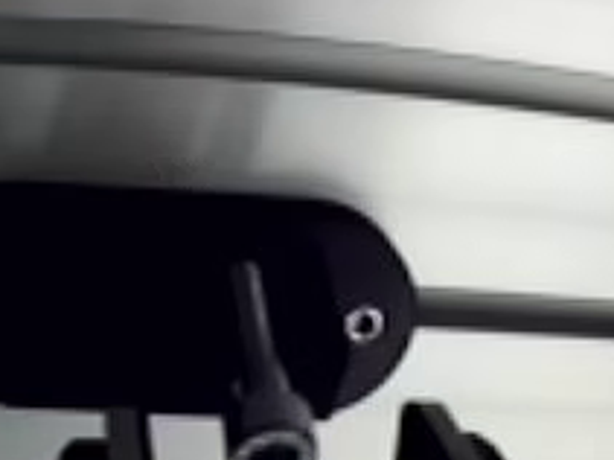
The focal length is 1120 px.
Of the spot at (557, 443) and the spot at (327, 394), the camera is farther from the spot at (557, 443).
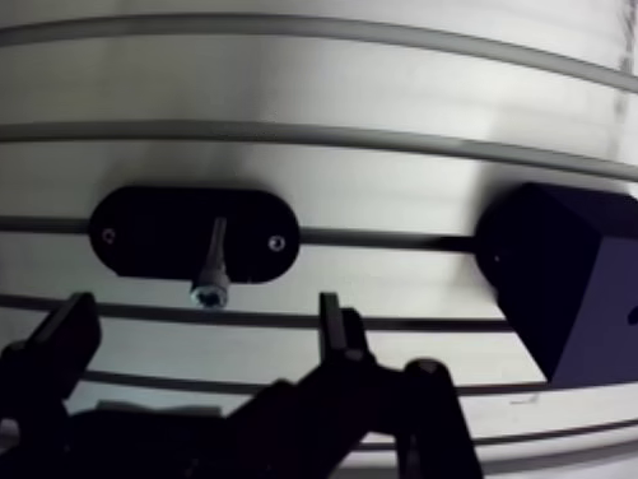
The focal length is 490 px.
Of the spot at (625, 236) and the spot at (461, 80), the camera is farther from the spot at (461, 80).
